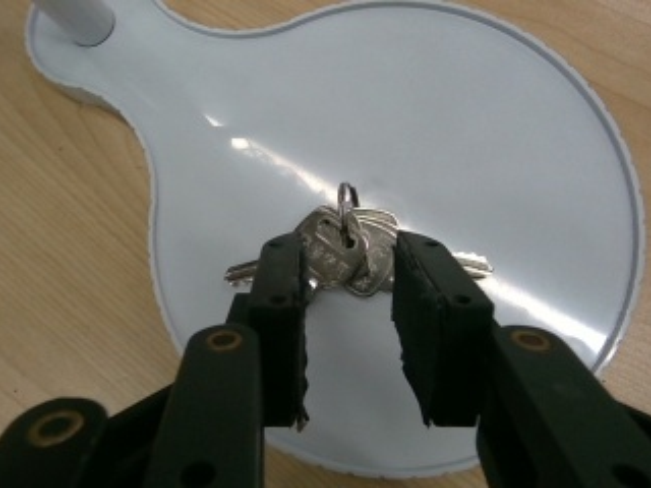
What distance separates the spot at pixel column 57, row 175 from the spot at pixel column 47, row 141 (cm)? Looks like 1.7 cm.
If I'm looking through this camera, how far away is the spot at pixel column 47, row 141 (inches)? Estimated at 7.4 in.
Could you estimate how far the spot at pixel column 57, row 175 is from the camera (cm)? The camera is 18.6 cm from the spot at pixel column 57, row 175.
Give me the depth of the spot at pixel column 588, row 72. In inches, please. That's 6.6 in.
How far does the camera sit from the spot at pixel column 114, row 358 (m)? 0.172 m, roughly.
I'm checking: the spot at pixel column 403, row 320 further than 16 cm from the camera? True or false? False
